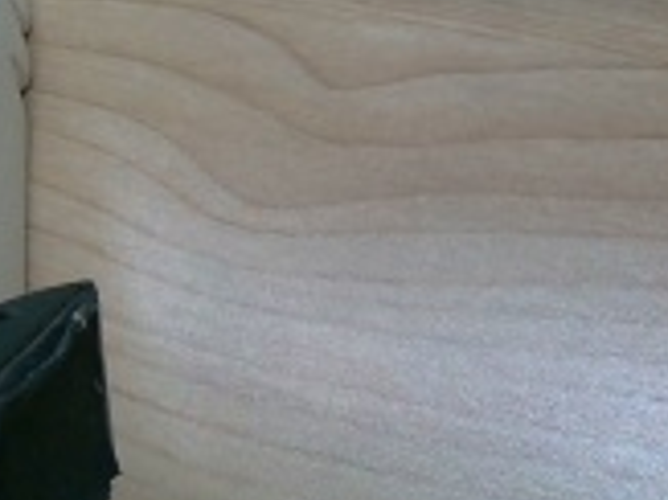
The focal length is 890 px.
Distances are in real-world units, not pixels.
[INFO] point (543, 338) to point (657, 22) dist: 57 millimeters
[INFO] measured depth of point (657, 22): 140 millimeters
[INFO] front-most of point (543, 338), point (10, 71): point (543, 338)
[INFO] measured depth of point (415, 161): 141 millimeters
